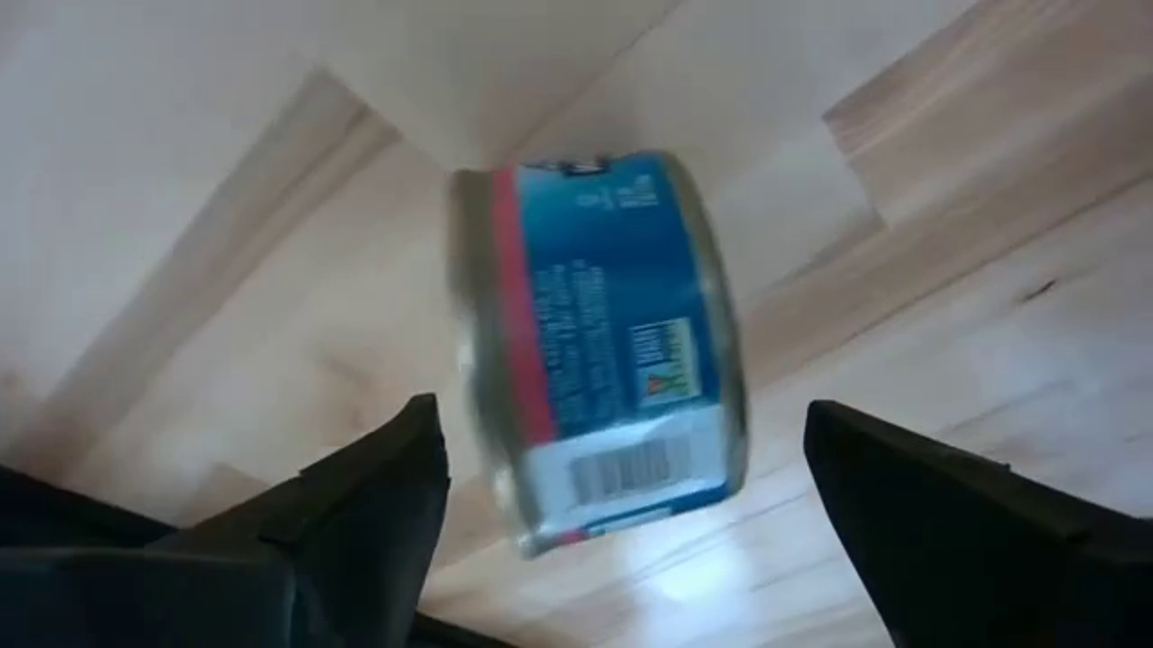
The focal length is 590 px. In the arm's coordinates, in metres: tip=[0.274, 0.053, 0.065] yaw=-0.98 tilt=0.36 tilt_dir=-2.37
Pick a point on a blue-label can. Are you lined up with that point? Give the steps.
Blue-label can: at (604, 351)
Where the gripper would land: (638, 426)
Offset right in the picture ≈ -0.008 m
Offset up in the picture ≈ 0.024 m
Picture right, in the arm's axes = (cos(yaw), sin(yaw)) = (cos(-0.98), sin(-0.98)) = (0.557, -0.830)
Picture up, in the arm's axes = (-sin(yaw), cos(yaw)) = (0.830, 0.557)
Move = offset right × picture right + offset up × picture up = -0.008 × (0.557, -0.830) + 0.024 × (0.830, 0.557) = (0.015, 0.020) m
Goal = tip + move = (0.274, 0.053) + (0.015, 0.020) = (0.289, 0.073) m
Length of the move = √(0.015² + 0.020²) = 0.025 m
Lined up (within 0.02 m)? 0.025 ≥ 0.02, so no
